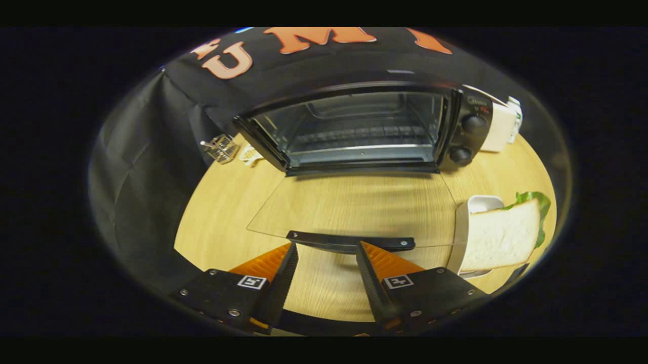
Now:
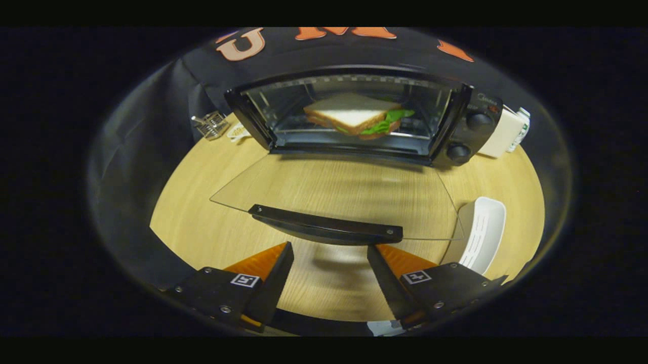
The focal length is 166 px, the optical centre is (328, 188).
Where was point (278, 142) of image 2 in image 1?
[292, 163]
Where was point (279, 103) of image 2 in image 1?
[286, 124]
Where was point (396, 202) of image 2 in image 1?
[410, 209]
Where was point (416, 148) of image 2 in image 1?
[421, 155]
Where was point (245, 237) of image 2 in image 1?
hidden
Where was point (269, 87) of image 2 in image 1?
[273, 111]
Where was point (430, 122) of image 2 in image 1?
[429, 129]
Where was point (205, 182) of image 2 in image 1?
[226, 205]
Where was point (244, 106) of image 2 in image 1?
[254, 131]
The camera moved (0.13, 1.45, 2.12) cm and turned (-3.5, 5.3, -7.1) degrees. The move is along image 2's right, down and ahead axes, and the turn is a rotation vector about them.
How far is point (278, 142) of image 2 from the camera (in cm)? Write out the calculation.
Match in image 1: (292, 163)
Lens distortion: too large to triangulate
Estimated depth ≈ 31.9 cm
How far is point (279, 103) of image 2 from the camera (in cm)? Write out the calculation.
Match in image 1: (286, 124)
Lens distortion: too large to triangulate
Estimated depth ≈ 27.7 cm
